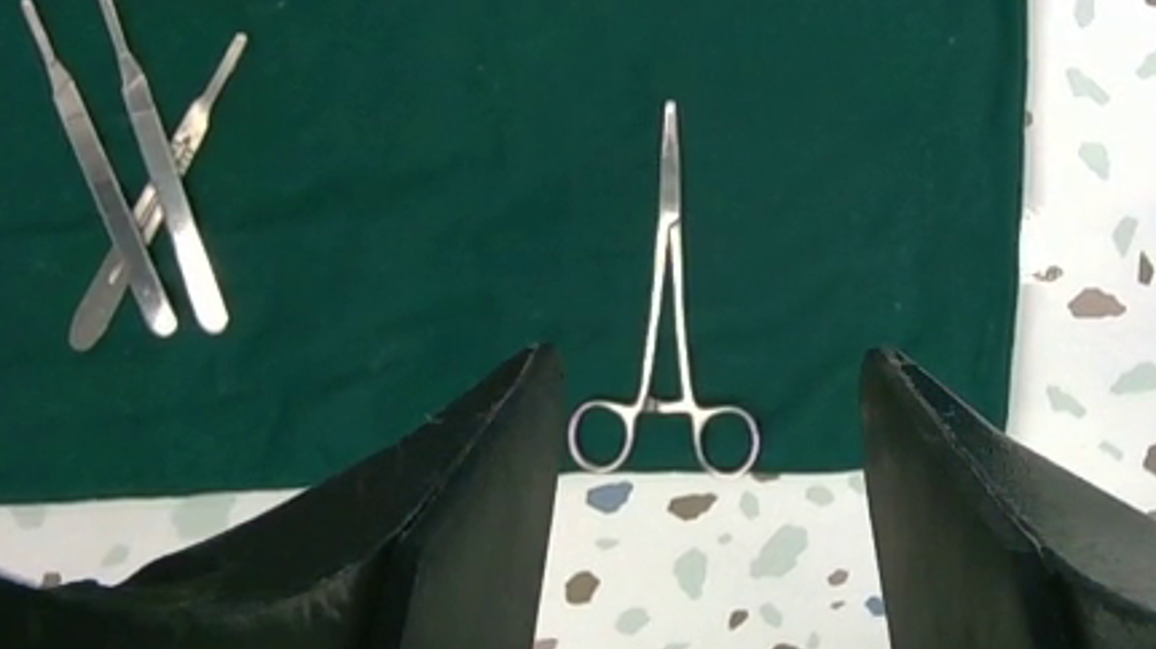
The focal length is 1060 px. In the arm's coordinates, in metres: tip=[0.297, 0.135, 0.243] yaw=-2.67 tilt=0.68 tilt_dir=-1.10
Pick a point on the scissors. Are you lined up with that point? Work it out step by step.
Scissors: at (671, 237)
Spot straight below the gripper: (717, 170)
Offset right in the picture ≈ -0.017 m
Offset up in the picture ≈ -0.024 m
Picture right, in the arm's axes = (cos(yaw), sin(yaw)) = (cos(-2.67), sin(-2.67)) = (-0.891, -0.454)
Picture up, in the arm's axes = (-sin(yaw), cos(yaw)) = (0.454, -0.891)
Move = offset right · picture right + offset up · picture up = -0.017 · (-0.891, -0.454) + (-0.024) · (0.454, -0.891) = (0.004, 0.029) m
New position = tip + move = (0.297, 0.135) + (0.004, 0.029) = (0.301, 0.164) m
Length of the move = √(0.004² + 0.029²) = 0.029 m
Lined up (within 0.02 m)? 0.029 ≥ 0.02, so no
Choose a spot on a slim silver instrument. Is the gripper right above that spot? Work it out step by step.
Slim silver instrument: at (81, 130)
Spot straight below the gripper: (717, 170)
Offset right in the picture ≈ -0.223 m
Offset up in the picture ≈ 0.016 m
Picture right, in the arm's axes = (cos(yaw), sin(yaw)) = (cos(-2.67), sin(-2.67)) = (-0.891, -0.454)
Picture up, in the arm's axes = (-sin(yaw), cos(yaw)) = (0.454, -0.891)
Move = offset right · picture right + offset up · picture up = -0.223 · (-0.891, -0.454) + 0.016 · (0.454, -0.891) = (0.206, 0.087) m
New position = tip + move = (0.297, 0.135) + (0.206, 0.087) = (0.503, 0.222) m
Length of the move = √(0.206² + 0.087²) = 0.224 m
Lined up (within 0.02 m)? 0.224 ≥ 0.02, so no
